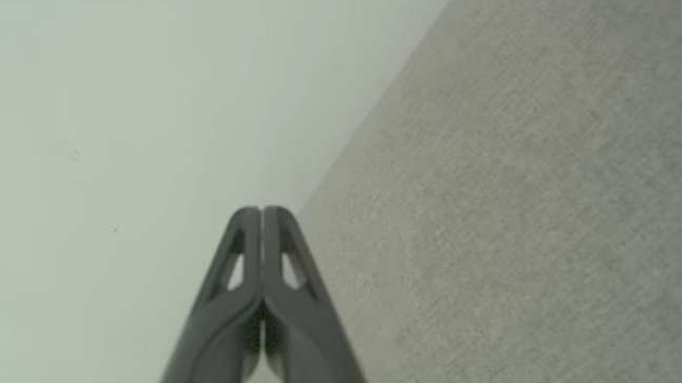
- camera to the spot at pixel (x=38, y=258) distance pls
Roughly is fine.
- around 75 cm
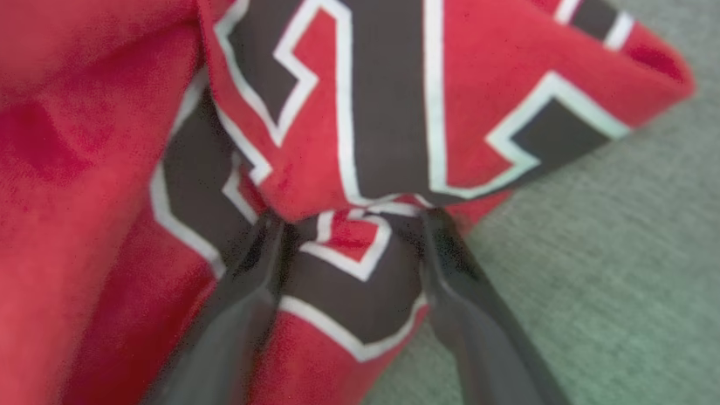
- camera to the spot at pixel (x=710, y=49) distance pls
Roughly is fine.
- around 6 cm
